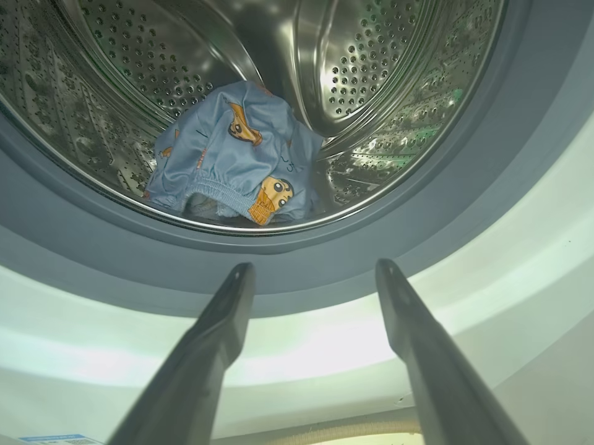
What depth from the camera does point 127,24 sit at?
36.6 cm

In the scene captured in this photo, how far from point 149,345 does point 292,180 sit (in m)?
0.165

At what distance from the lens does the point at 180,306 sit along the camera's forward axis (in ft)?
0.667

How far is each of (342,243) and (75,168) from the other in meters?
0.185

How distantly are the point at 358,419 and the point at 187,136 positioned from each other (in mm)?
330

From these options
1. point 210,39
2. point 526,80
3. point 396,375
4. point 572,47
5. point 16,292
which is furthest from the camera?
point 210,39

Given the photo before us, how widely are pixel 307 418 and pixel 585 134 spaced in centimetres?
35.2

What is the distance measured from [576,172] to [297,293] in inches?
6.74

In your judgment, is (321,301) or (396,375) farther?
(396,375)

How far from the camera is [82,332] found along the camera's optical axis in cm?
20.2

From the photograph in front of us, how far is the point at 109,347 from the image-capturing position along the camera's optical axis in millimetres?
217

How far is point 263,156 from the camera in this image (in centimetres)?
25.4

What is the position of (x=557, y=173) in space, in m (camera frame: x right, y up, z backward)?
(0.126, 0.024, -0.133)

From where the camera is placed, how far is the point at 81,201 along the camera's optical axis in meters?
0.199

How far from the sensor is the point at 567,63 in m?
0.106

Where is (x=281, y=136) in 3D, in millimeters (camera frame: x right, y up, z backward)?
(-13, 77, -271)

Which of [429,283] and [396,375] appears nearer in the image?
[429,283]

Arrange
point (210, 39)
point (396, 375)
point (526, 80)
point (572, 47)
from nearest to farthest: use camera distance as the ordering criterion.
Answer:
1. point (572, 47)
2. point (526, 80)
3. point (396, 375)
4. point (210, 39)

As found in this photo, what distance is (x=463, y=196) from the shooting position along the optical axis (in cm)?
16.1

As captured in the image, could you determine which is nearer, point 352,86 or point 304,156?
point 304,156

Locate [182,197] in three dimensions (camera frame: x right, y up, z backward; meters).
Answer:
(-0.095, 0.021, -0.260)

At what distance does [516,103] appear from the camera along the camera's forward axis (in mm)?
132

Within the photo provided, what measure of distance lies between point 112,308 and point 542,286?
28.0cm
